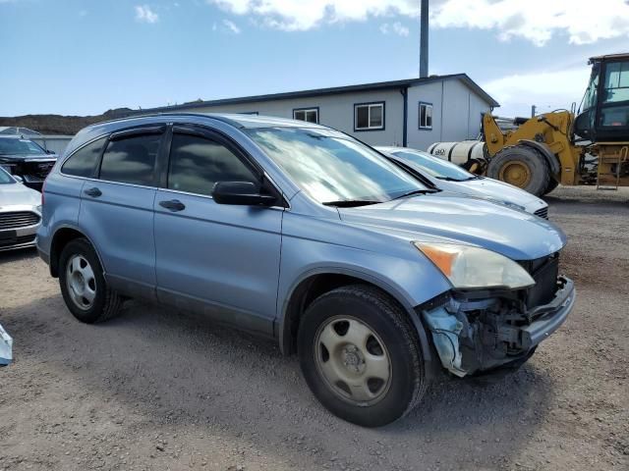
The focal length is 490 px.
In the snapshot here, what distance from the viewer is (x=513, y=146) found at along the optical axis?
43.4 feet

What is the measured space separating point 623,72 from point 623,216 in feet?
12.0

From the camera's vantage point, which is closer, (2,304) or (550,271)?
(550,271)

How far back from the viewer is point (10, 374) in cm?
361

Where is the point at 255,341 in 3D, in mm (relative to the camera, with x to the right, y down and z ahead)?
(-495, 887, 4070)

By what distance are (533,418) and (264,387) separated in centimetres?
171

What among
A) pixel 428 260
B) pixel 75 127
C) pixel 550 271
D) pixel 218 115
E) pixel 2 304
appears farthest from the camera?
pixel 75 127

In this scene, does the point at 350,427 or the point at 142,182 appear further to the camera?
the point at 142,182

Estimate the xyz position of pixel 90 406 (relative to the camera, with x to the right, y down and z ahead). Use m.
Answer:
(-1.43, 1.10, 3.13)

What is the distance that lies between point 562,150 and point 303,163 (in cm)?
1193

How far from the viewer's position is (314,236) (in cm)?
290

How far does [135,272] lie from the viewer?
394 centimetres

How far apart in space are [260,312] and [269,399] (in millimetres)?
581

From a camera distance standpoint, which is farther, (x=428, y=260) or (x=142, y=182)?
(x=142, y=182)

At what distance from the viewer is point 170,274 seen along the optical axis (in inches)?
144

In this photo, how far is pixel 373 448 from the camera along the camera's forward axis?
8.79 feet

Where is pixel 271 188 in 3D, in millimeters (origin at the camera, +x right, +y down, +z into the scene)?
(-274, -300, 3141)

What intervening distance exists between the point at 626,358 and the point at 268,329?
2.72 metres

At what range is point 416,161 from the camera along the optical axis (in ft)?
26.0

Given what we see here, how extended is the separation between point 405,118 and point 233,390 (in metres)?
17.2

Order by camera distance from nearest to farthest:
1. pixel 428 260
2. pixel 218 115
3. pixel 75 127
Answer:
1. pixel 428 260
2. pixel 218 115
3. pixel 75 127

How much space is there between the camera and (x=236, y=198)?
3.04 meters

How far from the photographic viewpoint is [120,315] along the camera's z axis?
15.5 feet
